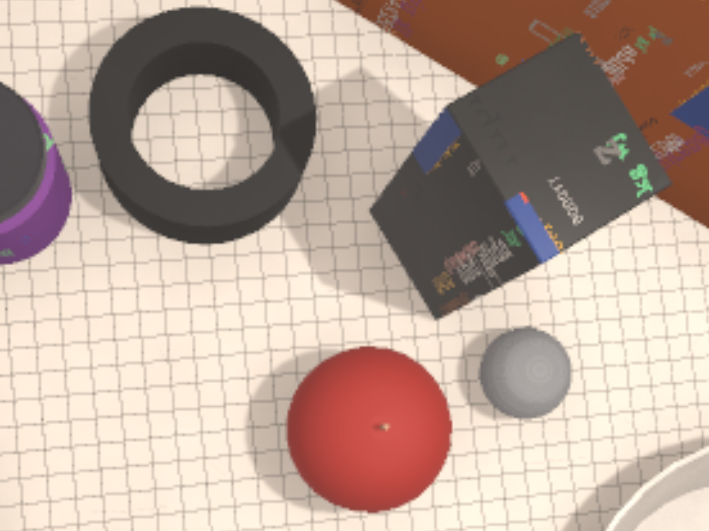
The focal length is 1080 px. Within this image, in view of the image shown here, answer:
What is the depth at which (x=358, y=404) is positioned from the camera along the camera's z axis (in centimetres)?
50.5

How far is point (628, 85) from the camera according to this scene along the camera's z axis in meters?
0.53

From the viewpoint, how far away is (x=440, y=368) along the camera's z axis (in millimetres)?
591

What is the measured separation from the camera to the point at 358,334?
23.13 inches

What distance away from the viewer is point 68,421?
55.7 centimetres

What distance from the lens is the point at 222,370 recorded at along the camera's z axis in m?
0.57

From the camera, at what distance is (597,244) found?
2.025 feet
